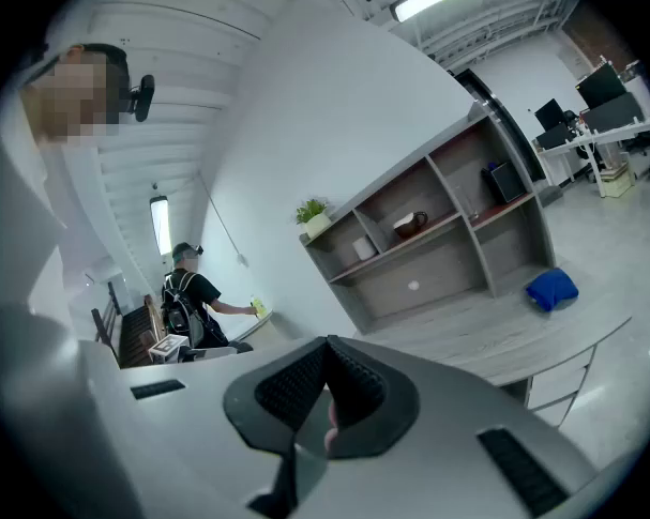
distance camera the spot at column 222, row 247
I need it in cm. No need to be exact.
178 cm, roughly.
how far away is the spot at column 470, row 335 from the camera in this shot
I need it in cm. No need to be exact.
Estimated at 36 cm.
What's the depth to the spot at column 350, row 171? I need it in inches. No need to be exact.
Roughly 27 in from the viewpoint.
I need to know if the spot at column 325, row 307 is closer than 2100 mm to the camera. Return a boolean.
true
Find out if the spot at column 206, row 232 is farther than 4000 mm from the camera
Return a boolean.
false
